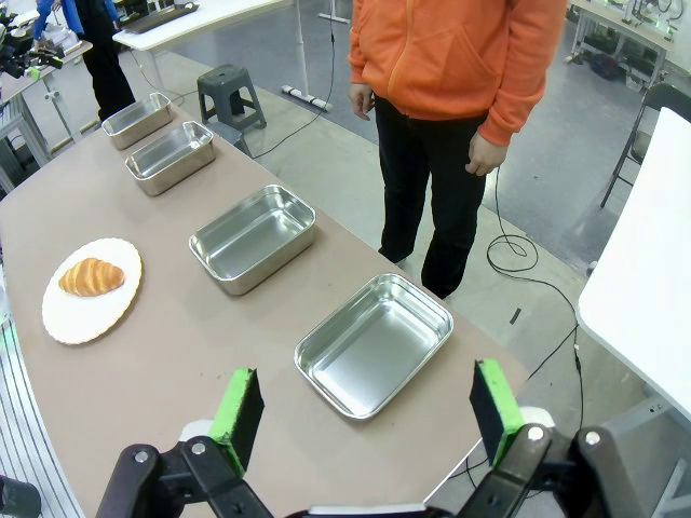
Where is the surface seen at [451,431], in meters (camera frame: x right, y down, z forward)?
(0.131, 0.203, 0.441)

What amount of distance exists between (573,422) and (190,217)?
145.1 cm

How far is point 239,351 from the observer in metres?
0.517

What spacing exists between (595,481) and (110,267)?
27.01 inches

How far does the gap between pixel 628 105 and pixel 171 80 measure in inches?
167.82

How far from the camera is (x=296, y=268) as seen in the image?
0.599 metres

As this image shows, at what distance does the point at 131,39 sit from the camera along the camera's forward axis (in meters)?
1.362

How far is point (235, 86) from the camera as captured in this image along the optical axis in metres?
2.005

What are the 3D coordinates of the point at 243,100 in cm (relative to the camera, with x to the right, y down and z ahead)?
(-66.5, -108.2, 230.3)

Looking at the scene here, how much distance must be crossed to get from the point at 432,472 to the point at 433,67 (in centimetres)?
70.5

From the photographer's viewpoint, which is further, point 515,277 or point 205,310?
point 515,277

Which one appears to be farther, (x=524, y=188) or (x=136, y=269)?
(x=524, y=188)

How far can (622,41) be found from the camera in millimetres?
2993

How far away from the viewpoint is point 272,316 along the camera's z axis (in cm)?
54.8

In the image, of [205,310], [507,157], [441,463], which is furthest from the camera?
[507,157]

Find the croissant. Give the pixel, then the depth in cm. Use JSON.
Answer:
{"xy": [92, 276], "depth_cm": 55.6}

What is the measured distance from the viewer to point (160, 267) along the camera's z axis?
0.612 m

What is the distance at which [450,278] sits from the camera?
1.412 meters
